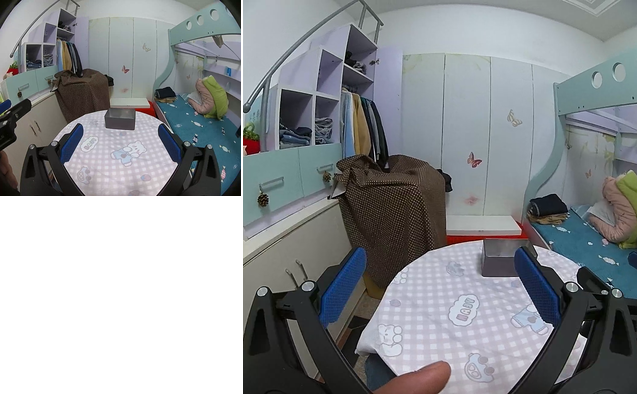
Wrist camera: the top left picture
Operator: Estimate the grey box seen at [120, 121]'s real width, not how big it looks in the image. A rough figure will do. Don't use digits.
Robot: fourteen centimetres
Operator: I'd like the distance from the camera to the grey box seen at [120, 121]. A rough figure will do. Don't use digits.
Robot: forty-one centimetres
